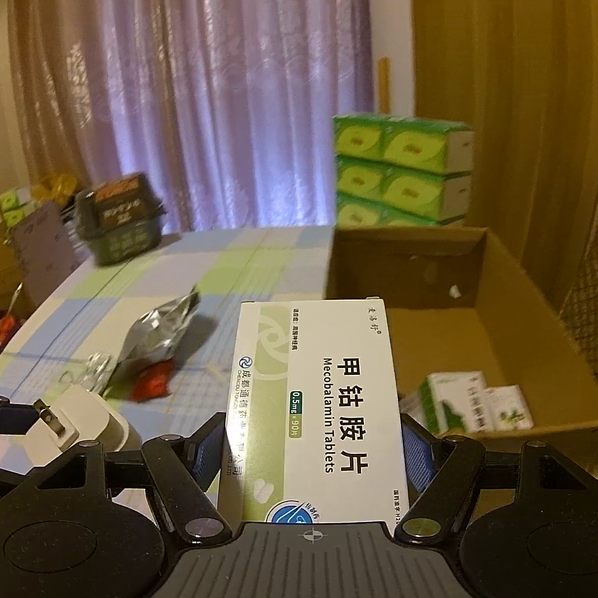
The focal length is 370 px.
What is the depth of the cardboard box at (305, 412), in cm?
13.6
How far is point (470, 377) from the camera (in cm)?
31.7
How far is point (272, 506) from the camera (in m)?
0.11
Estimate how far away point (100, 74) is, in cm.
117.9
